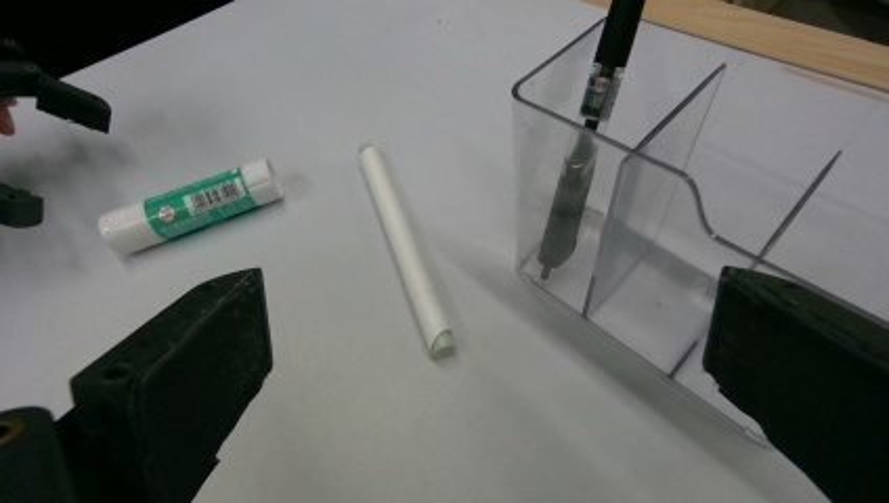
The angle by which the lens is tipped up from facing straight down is 37 degrees.
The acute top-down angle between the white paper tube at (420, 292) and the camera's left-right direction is 70 degrees.
